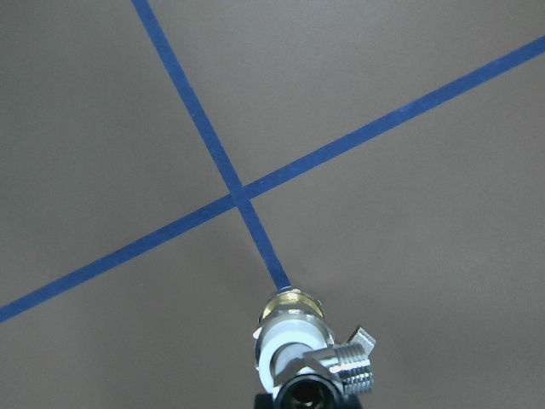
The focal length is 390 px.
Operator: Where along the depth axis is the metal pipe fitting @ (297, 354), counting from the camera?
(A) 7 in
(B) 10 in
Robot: A
